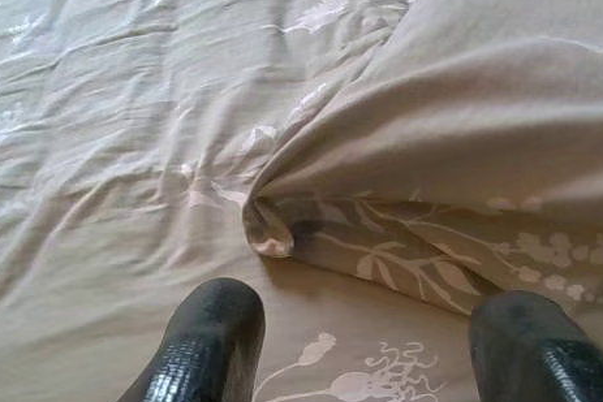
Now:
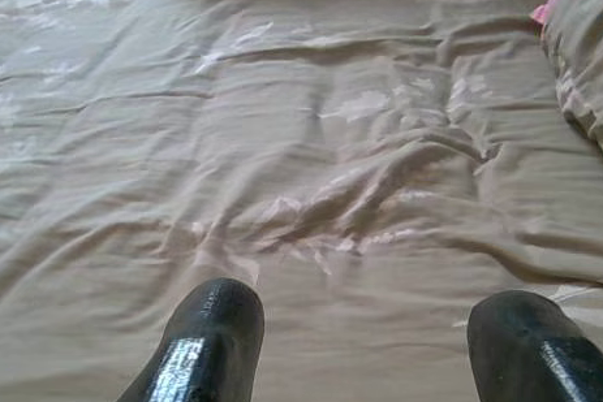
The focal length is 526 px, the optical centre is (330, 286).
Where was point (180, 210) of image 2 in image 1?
[167, 154]
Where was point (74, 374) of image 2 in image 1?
[108, 317]
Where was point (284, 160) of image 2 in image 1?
[255, 87]
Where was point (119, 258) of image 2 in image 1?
[123, 210]
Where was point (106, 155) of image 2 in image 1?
[89, 110]
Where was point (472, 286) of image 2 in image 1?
hidden
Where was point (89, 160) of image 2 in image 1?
[75, 118]
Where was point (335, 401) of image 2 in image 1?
[326, 307]
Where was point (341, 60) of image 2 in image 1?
out of view
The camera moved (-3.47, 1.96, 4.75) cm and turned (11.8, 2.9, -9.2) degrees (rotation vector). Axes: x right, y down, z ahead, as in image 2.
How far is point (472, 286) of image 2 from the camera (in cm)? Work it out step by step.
Match in image 1: hidden, so can't triangulate
Depth by eye: about 39.5 cm
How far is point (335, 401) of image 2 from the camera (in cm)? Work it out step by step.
Match in image 1: (326, 307)
Lens distortion: small
With the camera's turn undone = (326, 307) rotated by (-11.8, -2.9, 9.2) degrees = (287, 415)
Parallax in x = 287 - 335 = -48 px
Pixels from centre = 287 - 330 = -43 px
Depth = (focal length * move right - pixels from centre * move ahead) / parallax = (526 * (-3.47) - (-43) * 4.75) / (-48) = (-1825.22 - (-204.25)) / (-48) = -1620.97 / (-48) = 33.8 cm
